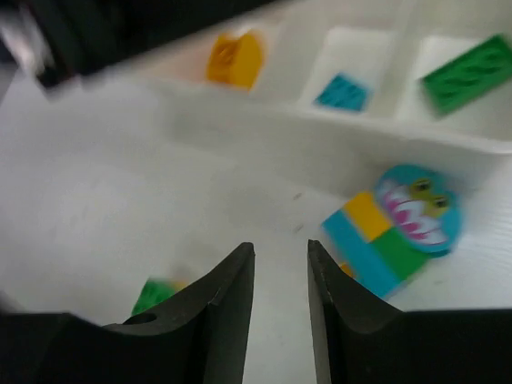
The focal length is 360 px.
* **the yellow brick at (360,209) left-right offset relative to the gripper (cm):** right 5.0
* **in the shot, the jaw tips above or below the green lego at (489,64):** below
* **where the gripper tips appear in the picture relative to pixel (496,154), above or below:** below
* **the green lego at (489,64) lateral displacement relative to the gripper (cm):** right 14.3
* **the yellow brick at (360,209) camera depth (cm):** 23.9
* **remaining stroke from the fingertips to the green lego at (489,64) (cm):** 15.0
